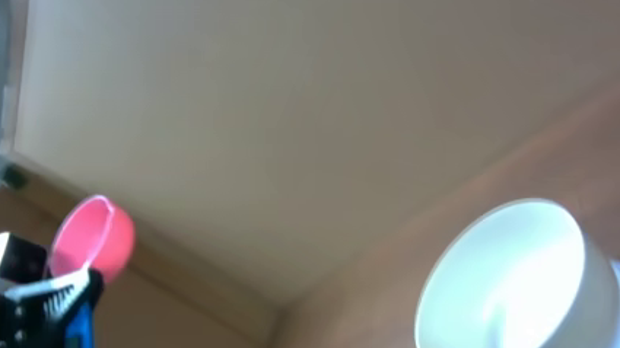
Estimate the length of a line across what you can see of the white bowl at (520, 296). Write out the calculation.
Physical span ≈ 15.8 cm
Opposite edges: (425, 288), (619, 296)
Span in pixels = √((619 - 425)² + (296 - 288)²) = 194 px
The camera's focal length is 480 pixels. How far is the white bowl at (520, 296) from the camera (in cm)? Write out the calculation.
Depth = focal length · physical span / span in pixels = 480 · 15.8 / 194 = 39.1 cm
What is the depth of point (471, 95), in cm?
62.9
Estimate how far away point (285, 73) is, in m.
0.714
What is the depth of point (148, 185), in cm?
104.1
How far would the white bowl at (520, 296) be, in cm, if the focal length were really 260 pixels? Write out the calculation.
Depth = focal length · physical span / span in pixels = 260 · 15.8 / 194 = 21.2 cm
